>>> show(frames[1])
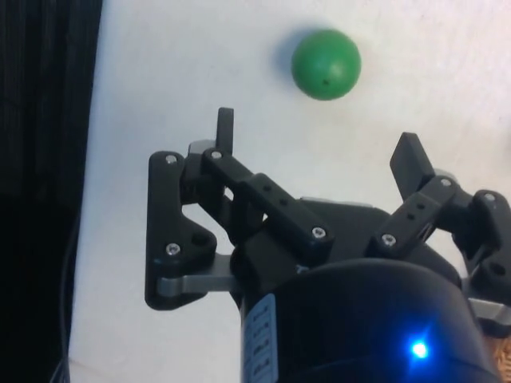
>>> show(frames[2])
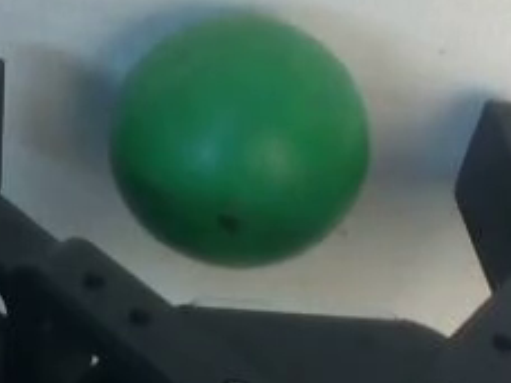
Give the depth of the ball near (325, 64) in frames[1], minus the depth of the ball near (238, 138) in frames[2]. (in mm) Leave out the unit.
79
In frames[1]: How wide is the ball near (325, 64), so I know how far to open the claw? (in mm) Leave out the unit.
43
